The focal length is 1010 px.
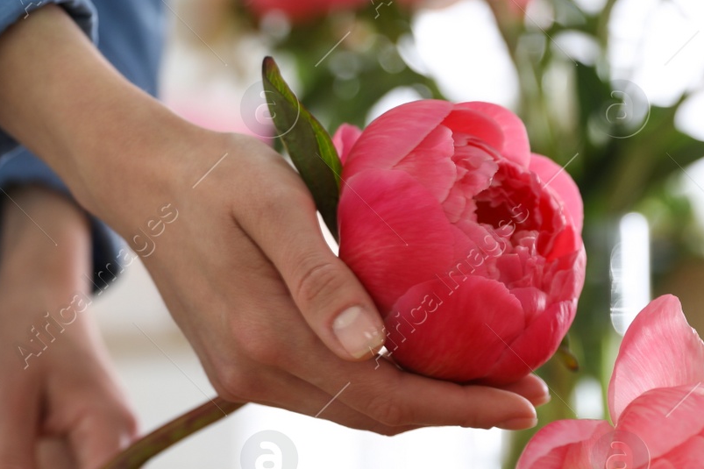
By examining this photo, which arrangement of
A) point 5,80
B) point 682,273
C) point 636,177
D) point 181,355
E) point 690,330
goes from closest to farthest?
point 690,330
point 5,80
point 636,177
point 682,273
point 181,355

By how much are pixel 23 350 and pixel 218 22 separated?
32 centimetres

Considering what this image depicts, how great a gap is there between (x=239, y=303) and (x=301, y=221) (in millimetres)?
33

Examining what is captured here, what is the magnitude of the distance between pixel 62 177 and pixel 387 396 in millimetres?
144

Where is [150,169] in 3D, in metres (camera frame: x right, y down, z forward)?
(-0.06, -0.02, 0.31)

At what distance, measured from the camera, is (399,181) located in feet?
0.91

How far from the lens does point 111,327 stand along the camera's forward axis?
7.08 feet

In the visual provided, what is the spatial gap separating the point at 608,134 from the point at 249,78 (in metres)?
0.32

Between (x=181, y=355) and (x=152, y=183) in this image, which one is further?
(x=181, y=355)

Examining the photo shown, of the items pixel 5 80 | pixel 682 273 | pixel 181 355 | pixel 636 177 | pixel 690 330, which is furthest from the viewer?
pixel 181 355

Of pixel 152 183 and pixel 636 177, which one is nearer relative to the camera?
pixel 152 183

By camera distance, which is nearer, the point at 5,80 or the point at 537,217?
the point at 537,217

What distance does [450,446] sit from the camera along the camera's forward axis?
1.64 meters

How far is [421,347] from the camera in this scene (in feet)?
0.95

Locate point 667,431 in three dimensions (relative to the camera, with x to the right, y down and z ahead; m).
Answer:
(0.09, 0.05, 0.27)

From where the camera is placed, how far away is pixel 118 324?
2.15m

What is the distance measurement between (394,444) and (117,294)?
66 cm

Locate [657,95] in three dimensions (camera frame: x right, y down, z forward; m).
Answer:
(0.25, -0.12, 0.83)

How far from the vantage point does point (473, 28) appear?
57.0 inches

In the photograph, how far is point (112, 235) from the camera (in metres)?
0.63

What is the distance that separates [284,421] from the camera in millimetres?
2128

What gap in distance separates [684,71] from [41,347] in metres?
0.77

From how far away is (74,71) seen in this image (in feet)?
1.13
